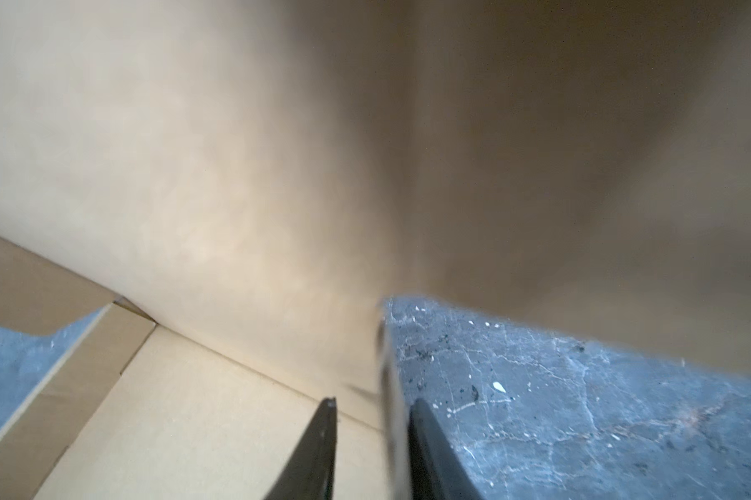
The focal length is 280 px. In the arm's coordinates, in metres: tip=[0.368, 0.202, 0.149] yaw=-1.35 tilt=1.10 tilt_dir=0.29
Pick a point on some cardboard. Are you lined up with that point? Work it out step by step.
Cardboard: pixel (54, 408)
Spot straight below the gripper: (402, 441)
Error right in the image ≈ -0.262 m
Error up in the image ≈ 0.018 m
Image right, in the arm's axes = (cos(yaw), sin(yaw)) = (cos(-1.35), sin(-1.35)) = (0.219, -0.976)
Image up, in the arm's axes = (-sin(yaw), cos(yaw)) = (0.976, 0.219)
Move = error right × image right + error up × image up = -0.262 × (0.219, -0.976) + 0.018 × (0.976, 0.219) = (-0.040, 0.260) m
Goal = tip + move = (0.368, 0.202) + (-0.040, 0.260) = (0.328, 0.462) m
Distance to move = √((-0.040)² + 0.260²) = 0.263 m
Lined up (within 0.02 m)? 0.263 ≥ 0.02, so no
